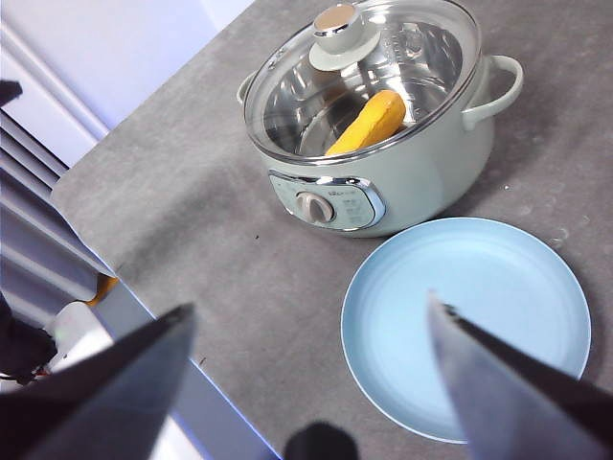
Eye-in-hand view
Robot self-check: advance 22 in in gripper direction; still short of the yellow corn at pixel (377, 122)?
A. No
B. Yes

A.

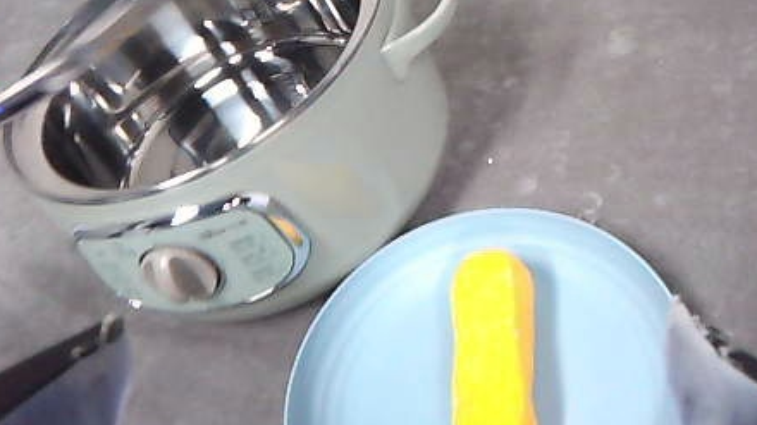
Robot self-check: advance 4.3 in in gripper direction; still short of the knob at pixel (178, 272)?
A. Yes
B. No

A.

